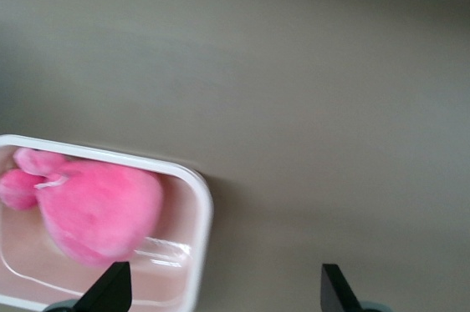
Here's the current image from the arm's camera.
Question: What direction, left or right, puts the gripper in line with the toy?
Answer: left

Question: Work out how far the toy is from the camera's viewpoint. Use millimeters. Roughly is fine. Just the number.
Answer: 455

